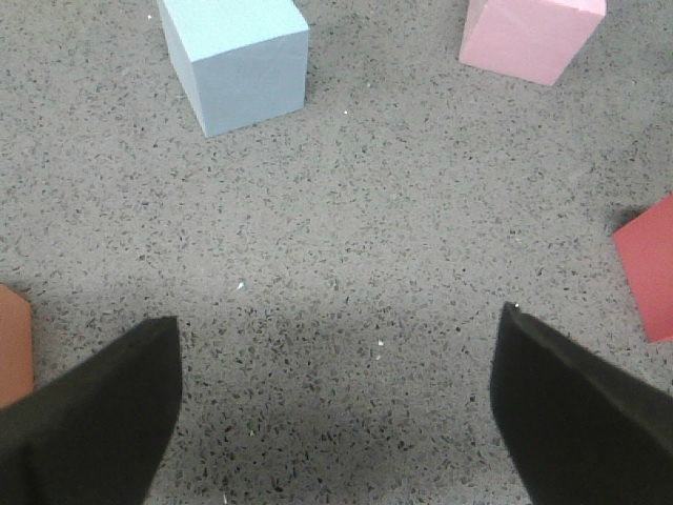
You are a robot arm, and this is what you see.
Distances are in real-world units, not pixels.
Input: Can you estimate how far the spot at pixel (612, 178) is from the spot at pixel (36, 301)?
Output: Approx. 317 mm
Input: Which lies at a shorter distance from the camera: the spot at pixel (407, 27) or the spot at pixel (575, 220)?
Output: The spot at pixel (575, 220)
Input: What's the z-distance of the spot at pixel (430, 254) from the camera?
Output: Approx. 275 mm
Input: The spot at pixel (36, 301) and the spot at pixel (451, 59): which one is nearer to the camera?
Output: The spot at pixel (36, 301)
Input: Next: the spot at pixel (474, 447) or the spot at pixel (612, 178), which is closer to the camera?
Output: The spot at pixel (474, 447)
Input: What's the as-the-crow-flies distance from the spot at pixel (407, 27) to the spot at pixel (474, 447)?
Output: Approx. 255 mm
